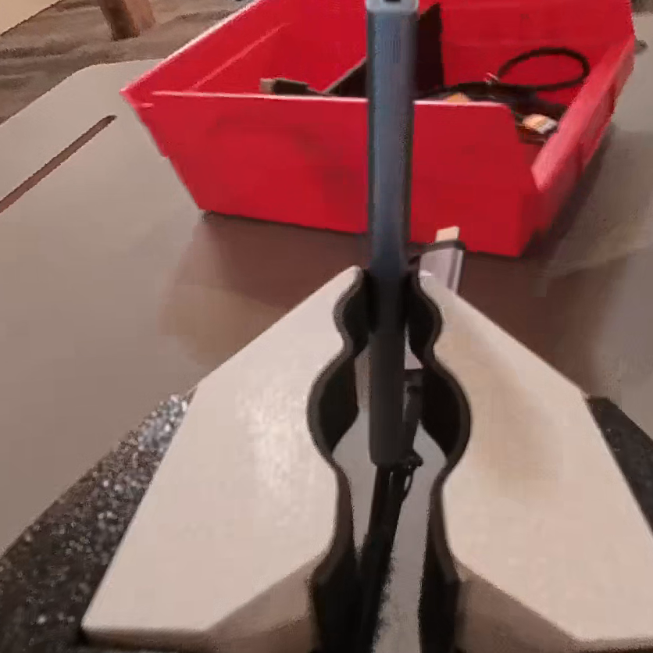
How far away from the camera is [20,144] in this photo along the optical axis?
73.4 centimetres

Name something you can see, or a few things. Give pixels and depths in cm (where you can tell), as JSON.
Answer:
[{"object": "slim grey hub", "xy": [389, 158], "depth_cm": 11.8}, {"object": "silver connector", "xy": [442, 259]}]

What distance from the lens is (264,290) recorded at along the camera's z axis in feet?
1.363

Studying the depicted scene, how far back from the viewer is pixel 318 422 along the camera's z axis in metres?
0.092

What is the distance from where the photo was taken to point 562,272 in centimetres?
34.9

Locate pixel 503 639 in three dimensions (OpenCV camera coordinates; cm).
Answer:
(2.0, 3.4, 6.6)

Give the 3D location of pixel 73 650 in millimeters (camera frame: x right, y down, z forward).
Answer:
(-25, 32, 65)

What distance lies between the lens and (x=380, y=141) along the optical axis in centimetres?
11.7

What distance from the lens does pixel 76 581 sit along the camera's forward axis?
0.071 m

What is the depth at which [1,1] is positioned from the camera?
4.420 meters

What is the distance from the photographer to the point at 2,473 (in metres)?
0.357
